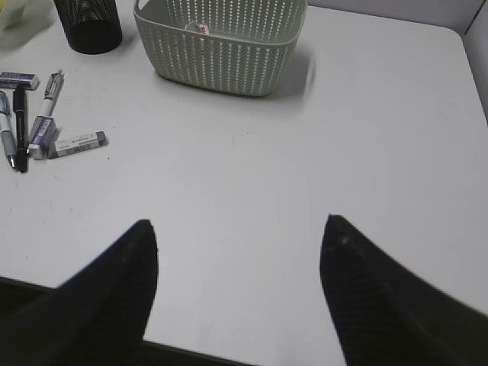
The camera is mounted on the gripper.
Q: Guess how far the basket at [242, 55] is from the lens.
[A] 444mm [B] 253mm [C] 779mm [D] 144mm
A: [A] 444mm
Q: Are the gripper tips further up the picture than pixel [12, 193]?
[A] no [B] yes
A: [A] no
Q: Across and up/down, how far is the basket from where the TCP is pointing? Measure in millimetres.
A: right by 8mm, up by 12mm
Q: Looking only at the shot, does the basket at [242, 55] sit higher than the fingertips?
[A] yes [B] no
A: [A] yes
